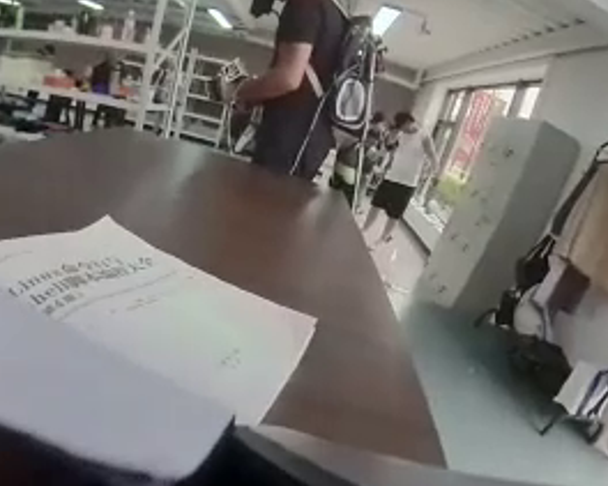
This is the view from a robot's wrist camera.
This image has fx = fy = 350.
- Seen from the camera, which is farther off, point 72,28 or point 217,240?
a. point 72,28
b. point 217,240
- a
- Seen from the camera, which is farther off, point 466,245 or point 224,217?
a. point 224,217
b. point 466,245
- b
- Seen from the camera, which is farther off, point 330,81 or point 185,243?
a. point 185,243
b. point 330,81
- b
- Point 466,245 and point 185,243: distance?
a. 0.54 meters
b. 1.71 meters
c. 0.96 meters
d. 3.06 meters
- d
